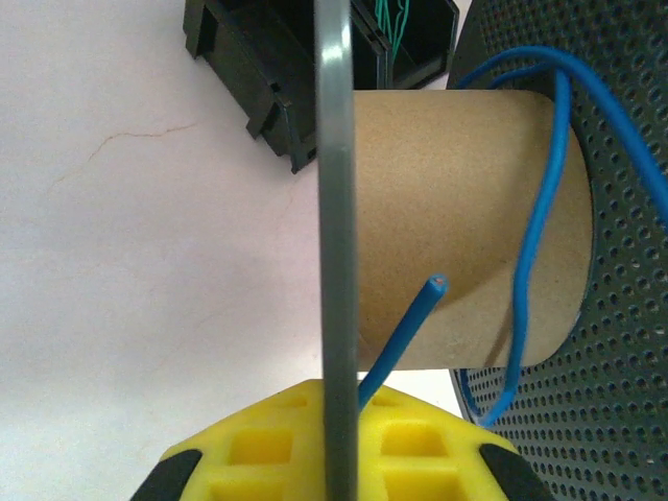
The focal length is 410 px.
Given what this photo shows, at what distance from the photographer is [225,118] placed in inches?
14.72

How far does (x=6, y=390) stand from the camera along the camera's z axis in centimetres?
27.1

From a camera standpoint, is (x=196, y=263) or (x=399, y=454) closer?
(x=399, y=454)

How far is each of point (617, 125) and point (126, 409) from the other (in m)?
0.331

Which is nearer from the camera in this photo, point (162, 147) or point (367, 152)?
point (367, 152)

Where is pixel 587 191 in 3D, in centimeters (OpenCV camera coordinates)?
(6.0, -1.4, 9.7)

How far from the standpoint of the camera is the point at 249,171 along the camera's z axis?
0.372 m

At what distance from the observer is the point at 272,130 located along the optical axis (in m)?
0.360

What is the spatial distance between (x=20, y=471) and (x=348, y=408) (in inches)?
12.75

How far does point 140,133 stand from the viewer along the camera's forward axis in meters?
0.340

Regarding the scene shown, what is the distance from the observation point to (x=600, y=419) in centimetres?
9.5

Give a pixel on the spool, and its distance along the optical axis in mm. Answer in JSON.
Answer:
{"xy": [460, 220], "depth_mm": 94}

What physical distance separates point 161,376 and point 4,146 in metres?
0.205

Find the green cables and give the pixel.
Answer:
(397, 21)

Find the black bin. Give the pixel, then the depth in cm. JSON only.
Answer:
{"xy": [261, 73], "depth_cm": 30.9}

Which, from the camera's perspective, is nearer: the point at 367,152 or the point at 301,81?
the point at 367,152

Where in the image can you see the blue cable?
[524, 261]

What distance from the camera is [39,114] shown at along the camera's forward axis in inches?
12.32

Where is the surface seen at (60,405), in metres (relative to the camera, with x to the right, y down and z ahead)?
(-0.190, 0.108, 0.281)

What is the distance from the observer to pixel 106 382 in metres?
0.295

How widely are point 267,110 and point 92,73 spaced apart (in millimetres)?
149
